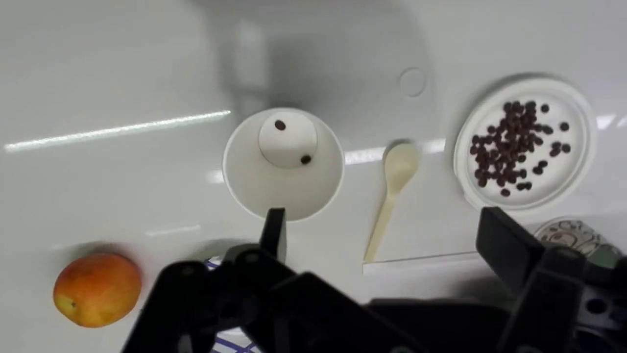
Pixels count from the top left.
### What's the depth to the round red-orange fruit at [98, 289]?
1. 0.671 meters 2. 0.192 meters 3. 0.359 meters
3.

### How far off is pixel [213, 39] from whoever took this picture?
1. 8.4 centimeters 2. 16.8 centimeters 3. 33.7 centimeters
3.

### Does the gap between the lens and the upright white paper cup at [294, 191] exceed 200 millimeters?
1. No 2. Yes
2.

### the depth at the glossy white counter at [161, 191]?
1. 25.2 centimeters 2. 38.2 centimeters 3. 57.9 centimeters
2.

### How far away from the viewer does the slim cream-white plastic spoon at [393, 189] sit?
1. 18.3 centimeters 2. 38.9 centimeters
2.

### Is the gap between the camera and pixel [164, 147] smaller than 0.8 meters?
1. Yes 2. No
1.

